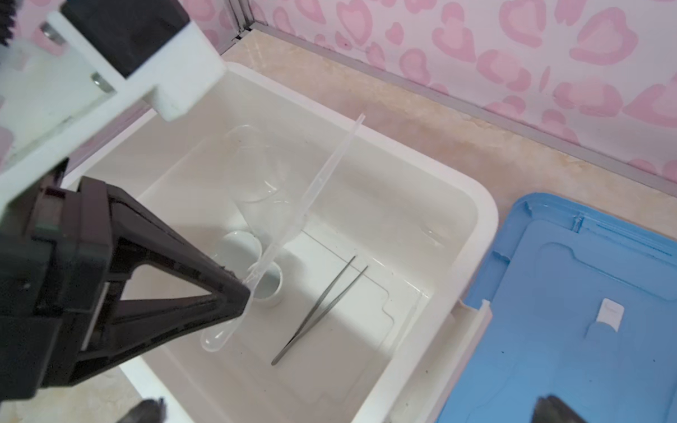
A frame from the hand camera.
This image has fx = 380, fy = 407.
The point at <60, 344> or the point at <426, 349>, farther from camera?

the point at <426, 349>

What distance is the point at <150, 387> from the camera at?

9 inches

Depth reading at the point at <249, 190>?

19 inches

Please tell me whether the point at <26, 70> or the point at <579, 74> is farther from the camera.

the point at <579, 74>

For this image, determine the depth of the point at <531, 254>.

16 inches

What's the distance between the point at <26, 70> and the point at <60, 344>?

3 inches

